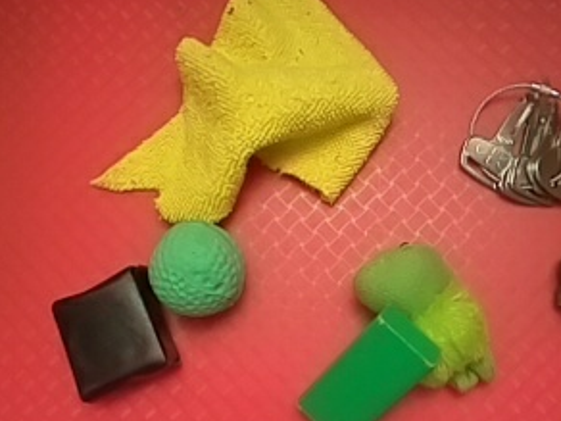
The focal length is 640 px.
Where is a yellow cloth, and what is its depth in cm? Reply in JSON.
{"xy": [285, 89], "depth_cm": 27.0}
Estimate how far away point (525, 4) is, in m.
0.302
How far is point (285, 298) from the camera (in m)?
0.293
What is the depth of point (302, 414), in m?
0.288
